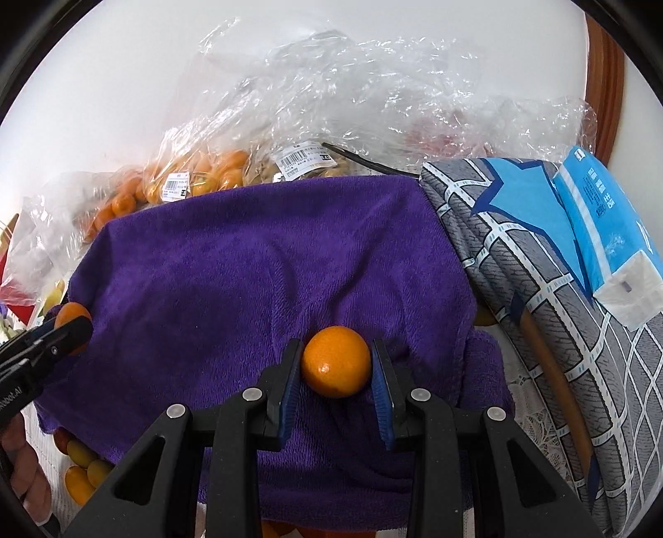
1. Point to a smaller orange, then give the depth in centimeters.
x=336, y=362, 10.0 centimeters
2. depth from camera for the surface at x=453, y=288
(in centimeters) Use a full sentence.
The surface at x=453, y=288 appears at a camera distance of 11.8 centimeters.
